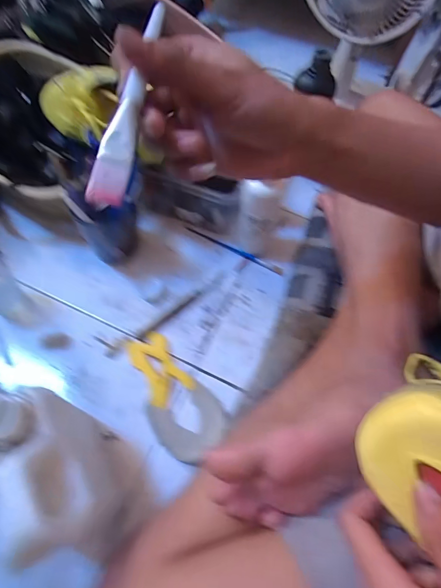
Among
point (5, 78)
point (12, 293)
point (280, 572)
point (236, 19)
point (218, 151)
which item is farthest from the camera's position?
point (236, 19)

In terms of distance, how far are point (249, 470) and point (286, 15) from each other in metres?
1.020

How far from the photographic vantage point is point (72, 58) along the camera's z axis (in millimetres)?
604

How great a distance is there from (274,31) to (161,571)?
1.051 meters

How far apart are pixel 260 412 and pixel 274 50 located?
81.4cm

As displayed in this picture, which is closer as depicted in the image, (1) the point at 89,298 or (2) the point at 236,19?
(1) the point at 89,298

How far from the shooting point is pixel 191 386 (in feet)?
1.531

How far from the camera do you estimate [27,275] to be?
529 millimetres

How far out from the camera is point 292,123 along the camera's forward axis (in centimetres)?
22.4

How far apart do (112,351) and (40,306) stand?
0.122 meters

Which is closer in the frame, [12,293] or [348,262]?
[348,262]

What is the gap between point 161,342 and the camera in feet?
1.612

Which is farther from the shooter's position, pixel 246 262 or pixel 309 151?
pixel 246 262

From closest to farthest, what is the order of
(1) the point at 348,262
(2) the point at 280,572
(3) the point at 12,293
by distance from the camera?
(2) the point at 280,572
(1) the point at 348,262
(3) the point at 12,293

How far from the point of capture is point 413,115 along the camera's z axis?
1.741ft

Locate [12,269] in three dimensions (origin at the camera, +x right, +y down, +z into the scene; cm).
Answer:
(-29.9, -3.5, 53.0)

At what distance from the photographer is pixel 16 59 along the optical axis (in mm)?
631

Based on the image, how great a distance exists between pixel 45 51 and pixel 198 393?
62.3 cm

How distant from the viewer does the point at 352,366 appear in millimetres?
366

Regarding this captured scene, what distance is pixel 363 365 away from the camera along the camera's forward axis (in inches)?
14.12

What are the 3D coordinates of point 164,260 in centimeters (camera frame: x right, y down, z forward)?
(-8.2, -4.9, 54.3)

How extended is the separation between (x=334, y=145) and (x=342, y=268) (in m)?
0.279

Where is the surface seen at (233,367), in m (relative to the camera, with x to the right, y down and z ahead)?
(0.018, 0.095, 0.481)
